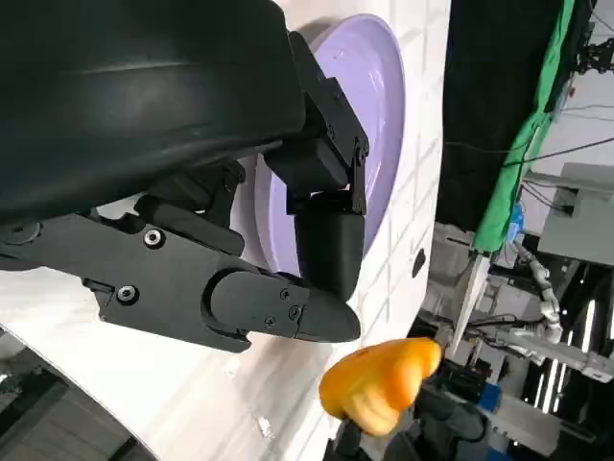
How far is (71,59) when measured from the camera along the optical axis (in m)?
0.049

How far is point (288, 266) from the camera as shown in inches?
10.71

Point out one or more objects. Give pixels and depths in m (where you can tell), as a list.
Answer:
- held roll (380, 384): 0.266 m
- plate (369, 86)

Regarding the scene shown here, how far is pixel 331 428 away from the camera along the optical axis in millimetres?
531

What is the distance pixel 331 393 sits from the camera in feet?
0.936

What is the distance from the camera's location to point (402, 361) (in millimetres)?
265

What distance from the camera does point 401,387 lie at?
26.0 centimetres

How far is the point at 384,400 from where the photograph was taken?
0.265 m

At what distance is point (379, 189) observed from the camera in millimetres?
368

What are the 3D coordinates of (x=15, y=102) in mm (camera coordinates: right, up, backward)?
(-36, 16, -46)

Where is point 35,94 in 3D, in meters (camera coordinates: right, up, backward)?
(-0.035, 0.017, -0.047)
